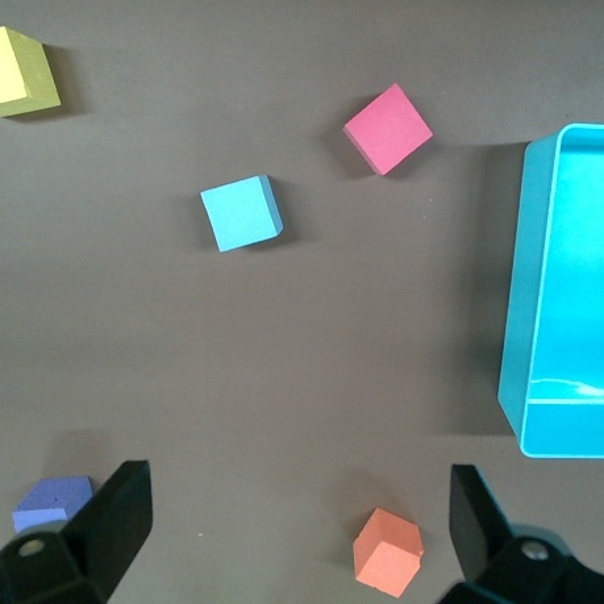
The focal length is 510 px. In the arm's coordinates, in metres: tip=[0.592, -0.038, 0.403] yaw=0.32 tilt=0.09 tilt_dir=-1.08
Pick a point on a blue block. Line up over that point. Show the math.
Blue block: pixel (244, 212)
Where the gripper would land: (319, 269)
Error right in the image ≈ -0.070 m
Error up in the image ≈ 0.066 m
Image right, in the arm's axes = (cos(yaw), sin(yaw)) = (cos(0.32), sin(0.32)) = (0.949, 0.315)
Image up, in the arm's axes = (-sin(yaw), cos(yaw)) = (-0.315, 0.949)
Move = error right × image right + error up × image up = -0.070 × (0.949, 0.315) + 0.066 × (-0.315, 0.949) = (-0.087, 0.041) m
Target = tip + move = (0.592, -0.038) + (-0.087, 0.041) = (0.505, 0.003) m
Length of the move = √((-0.087)² + 0.041²) = 0.096 m
Lined up before moving (within 0.02 m)? 0.096 ≥ 0.02, so no
